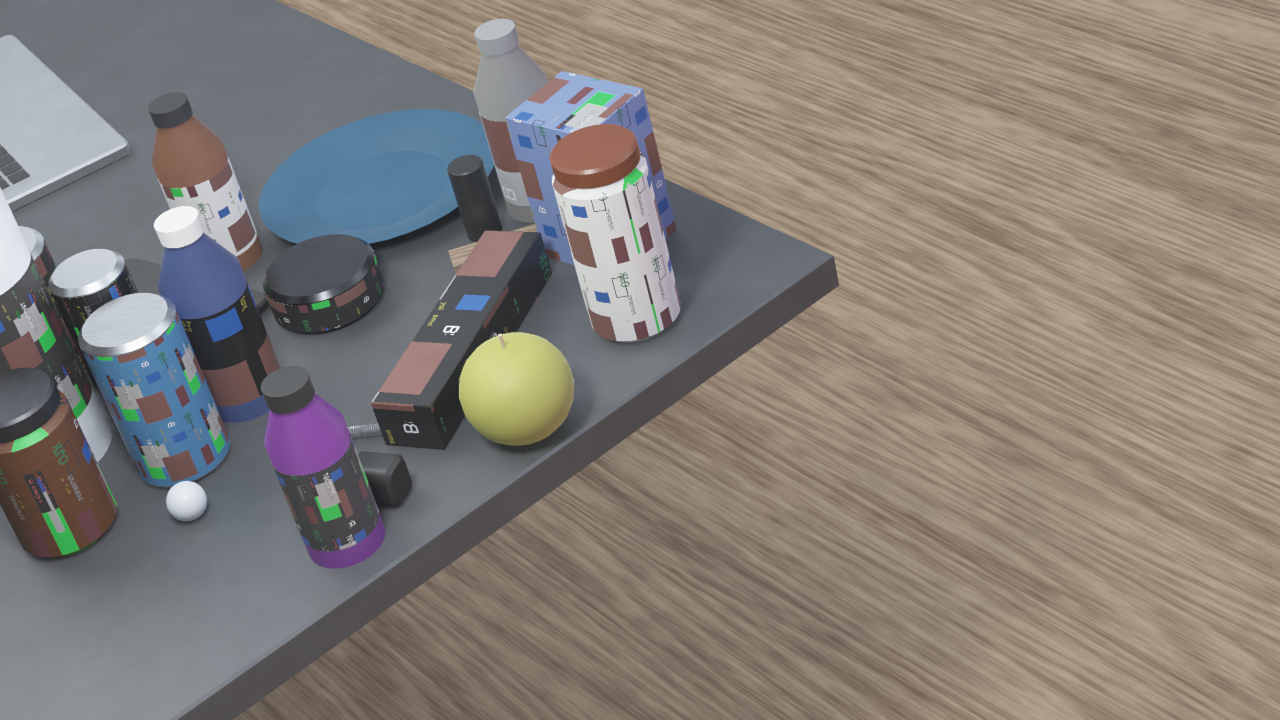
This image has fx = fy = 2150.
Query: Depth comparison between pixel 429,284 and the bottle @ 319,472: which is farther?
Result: pixel 429,284
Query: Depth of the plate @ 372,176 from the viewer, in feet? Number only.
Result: 5.7
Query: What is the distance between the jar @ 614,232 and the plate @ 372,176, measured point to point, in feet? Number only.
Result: 1.2
